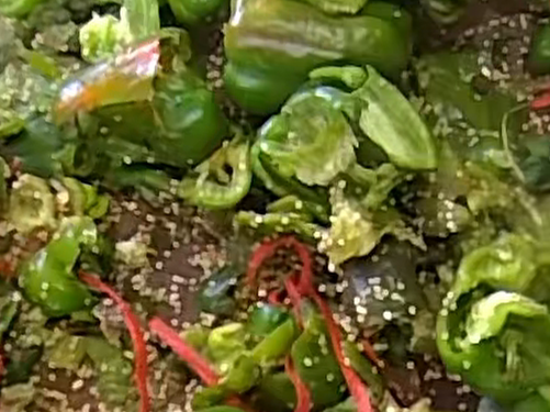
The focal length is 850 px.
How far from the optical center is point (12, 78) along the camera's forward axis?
0.588 meters

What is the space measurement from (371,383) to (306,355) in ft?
0.141

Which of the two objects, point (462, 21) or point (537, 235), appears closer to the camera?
point (537, 235)

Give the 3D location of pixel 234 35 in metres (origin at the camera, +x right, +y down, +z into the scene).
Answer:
(-0.024, -0.102, 0.507)

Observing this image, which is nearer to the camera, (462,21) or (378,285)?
(378,285)

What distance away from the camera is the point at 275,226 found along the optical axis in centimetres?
49.5

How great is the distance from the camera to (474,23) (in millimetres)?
572

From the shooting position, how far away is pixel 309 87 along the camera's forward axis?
508 mm

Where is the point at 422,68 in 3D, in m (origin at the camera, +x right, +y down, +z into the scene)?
(0.097, -0.091, 0.555)

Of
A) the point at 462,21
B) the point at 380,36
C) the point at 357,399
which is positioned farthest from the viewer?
the point at 462,21

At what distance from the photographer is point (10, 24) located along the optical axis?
1.966 feet

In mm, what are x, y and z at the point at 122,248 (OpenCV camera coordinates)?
(-96, 27, 546)

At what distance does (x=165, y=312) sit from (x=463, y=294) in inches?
7.24

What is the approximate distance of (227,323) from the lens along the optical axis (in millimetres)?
517

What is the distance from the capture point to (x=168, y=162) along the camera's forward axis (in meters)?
0.549

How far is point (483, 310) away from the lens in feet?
1.532

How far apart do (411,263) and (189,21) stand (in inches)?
8.96

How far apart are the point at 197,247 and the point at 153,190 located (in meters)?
0.047

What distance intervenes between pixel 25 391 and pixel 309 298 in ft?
0.589

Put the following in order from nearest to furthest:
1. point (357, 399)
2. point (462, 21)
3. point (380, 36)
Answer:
point (357, 399), point (380, 36), point (462, 21)

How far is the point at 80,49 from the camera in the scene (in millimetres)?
573

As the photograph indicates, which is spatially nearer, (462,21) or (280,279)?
(280,279)

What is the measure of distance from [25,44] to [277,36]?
197mm
